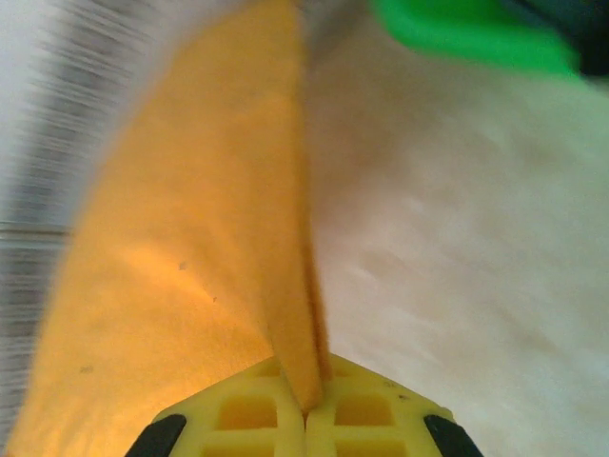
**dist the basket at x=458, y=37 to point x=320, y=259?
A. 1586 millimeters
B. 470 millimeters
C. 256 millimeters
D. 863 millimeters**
C

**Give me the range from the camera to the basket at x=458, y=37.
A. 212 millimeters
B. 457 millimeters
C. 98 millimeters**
A

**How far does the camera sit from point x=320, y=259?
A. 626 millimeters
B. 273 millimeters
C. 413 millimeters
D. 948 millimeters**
C

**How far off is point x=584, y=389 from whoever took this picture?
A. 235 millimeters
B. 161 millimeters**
A

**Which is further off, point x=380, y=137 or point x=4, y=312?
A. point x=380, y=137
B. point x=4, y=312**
B

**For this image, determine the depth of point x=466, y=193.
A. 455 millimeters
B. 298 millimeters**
B

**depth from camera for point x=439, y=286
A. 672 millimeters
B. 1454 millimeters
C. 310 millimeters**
C

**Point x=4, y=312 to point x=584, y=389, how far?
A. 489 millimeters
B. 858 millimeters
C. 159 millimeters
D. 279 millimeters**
B

